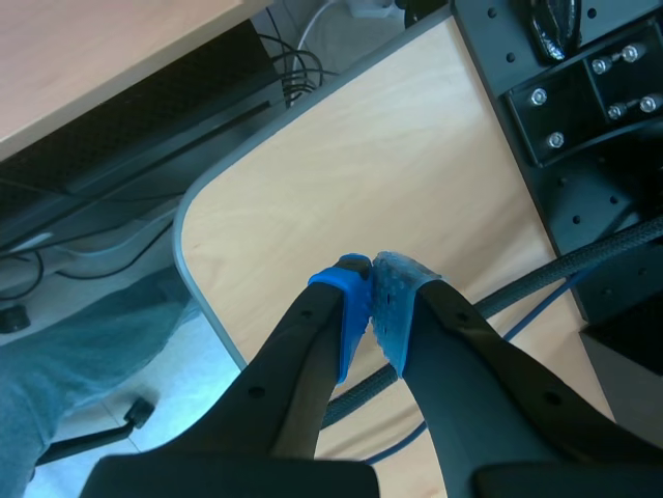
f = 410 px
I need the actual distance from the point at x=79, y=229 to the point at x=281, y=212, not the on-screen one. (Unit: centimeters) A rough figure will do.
55 centimeters
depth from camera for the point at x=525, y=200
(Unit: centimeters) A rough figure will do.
29 centimeters
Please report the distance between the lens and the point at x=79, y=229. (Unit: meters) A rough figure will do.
0.67 meters
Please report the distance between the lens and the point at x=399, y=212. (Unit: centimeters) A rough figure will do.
28 centimeters
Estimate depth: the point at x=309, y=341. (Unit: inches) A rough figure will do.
3 inches
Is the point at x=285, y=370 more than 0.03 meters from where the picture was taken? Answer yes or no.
yes
